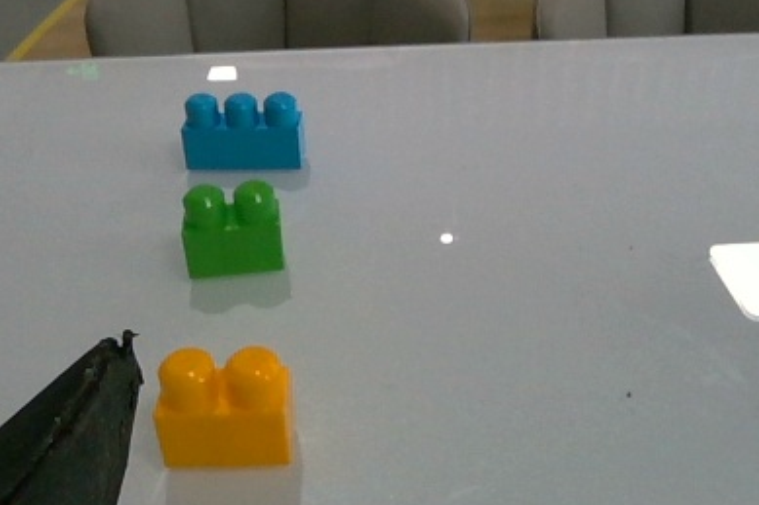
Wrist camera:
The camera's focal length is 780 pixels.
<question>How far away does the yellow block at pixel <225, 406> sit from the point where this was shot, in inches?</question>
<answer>about 14.5 in</answer>
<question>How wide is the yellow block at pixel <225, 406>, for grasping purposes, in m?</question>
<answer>about 0.065 m</answer>
